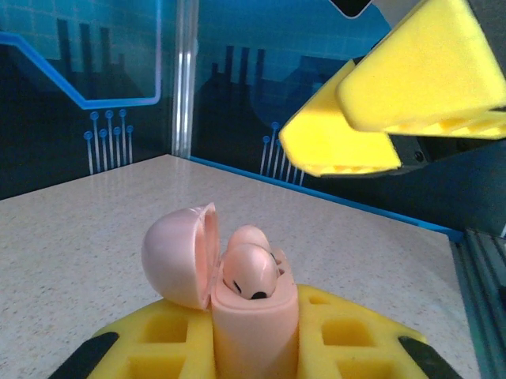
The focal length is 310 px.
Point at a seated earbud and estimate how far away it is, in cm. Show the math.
Pixel: (250, 268)
Edge pixels: (250, 243), (250, 298)
Size in the image = 298 - 243 = 55 px
Physical size ~ 1.3 cm
Distance from the camera = focal length * physical size / size in the image = 310 * 1.3 / 55 = 7.3 cm
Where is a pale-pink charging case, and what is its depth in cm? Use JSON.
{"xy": [255, 333], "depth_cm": 6.3}
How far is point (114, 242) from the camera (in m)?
0.441
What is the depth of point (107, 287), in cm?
35.6
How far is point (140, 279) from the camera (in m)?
0.377
